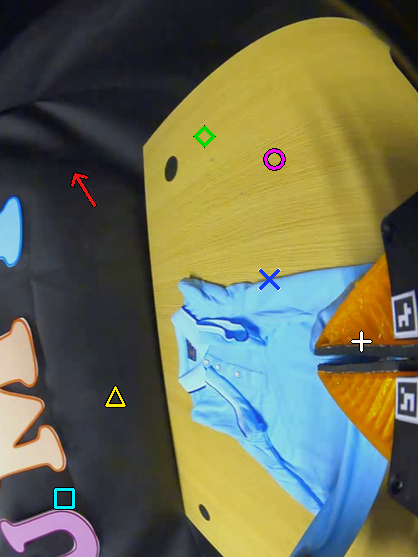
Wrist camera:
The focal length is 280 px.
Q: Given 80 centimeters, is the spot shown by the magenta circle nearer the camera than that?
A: Yes
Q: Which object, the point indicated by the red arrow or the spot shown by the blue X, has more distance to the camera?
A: The point indicated by the red arrow
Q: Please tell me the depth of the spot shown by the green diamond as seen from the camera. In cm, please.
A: About 43.4 centimeters
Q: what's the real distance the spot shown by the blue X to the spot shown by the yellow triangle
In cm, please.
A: About 45.7 centimeters
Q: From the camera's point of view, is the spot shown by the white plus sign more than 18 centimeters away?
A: No
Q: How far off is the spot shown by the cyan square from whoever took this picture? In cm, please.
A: About 36.3 centimeters
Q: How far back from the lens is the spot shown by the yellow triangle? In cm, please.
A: About 52.3 centimeters
